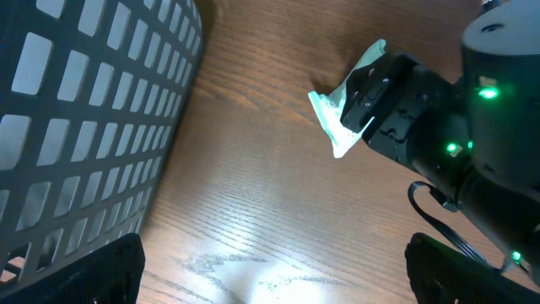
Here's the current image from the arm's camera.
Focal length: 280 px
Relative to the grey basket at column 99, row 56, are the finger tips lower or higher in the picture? lower
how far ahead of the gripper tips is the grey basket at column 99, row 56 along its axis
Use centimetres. about 9.5 centimetres
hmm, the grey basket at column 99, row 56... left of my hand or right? left
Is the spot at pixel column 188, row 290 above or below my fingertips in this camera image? below
